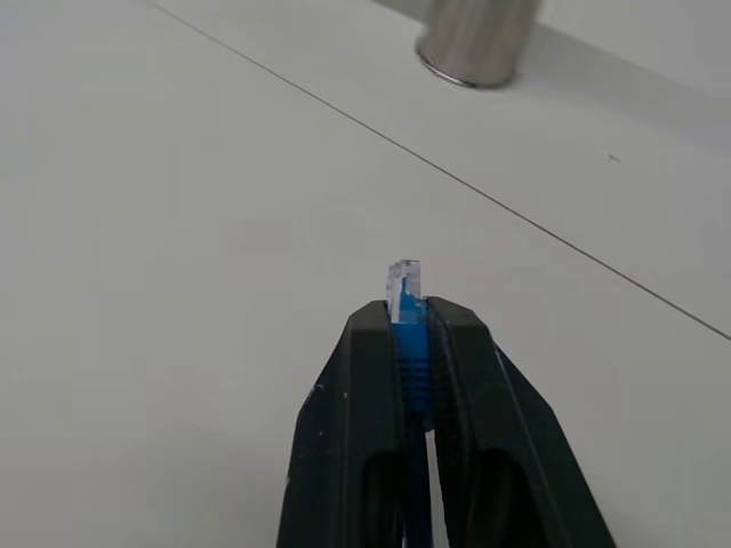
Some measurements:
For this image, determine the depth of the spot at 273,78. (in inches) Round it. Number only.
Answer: 10
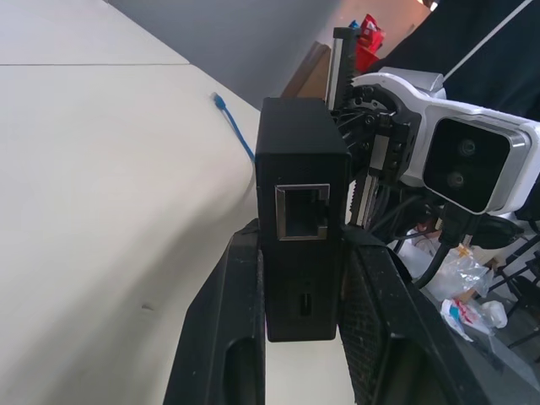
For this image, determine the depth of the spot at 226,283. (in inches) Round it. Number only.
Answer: 3
